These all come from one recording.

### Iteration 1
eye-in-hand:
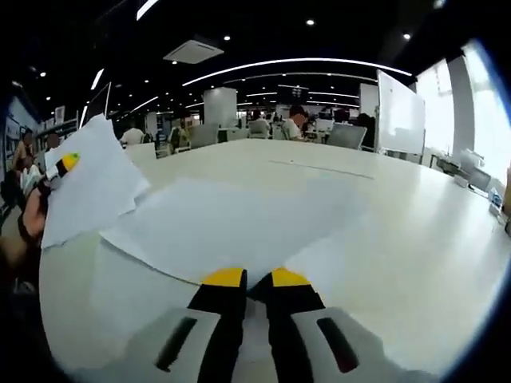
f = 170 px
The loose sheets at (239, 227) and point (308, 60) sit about 173.2 in from each other.
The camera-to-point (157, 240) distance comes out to 6.0 in.
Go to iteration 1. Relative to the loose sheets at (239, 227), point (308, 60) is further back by 107.1 in.
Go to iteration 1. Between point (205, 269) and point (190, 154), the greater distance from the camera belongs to point (190, 154).

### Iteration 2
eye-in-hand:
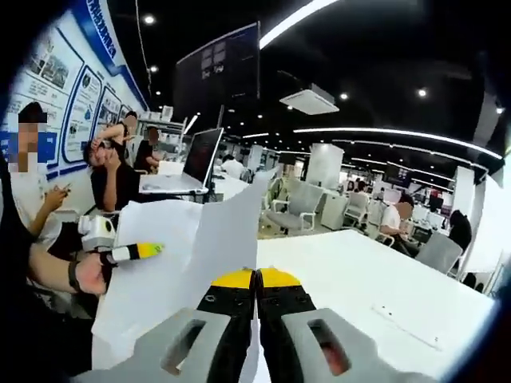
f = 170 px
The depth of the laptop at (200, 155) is 28.1 in.
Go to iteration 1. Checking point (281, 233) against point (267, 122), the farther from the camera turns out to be point (267, 122).
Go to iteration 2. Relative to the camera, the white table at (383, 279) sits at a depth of 15.8 in.
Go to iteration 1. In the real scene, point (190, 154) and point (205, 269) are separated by 23.2 in, point to point.
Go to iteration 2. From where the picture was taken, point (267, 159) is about 190.3 in away.
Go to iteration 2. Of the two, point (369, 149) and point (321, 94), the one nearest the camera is point (321, 94).
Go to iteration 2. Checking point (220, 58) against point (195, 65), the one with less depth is point (220, 58).
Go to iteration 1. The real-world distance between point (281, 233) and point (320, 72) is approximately 216.9 in.
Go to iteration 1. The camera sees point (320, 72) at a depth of 149.9 in.
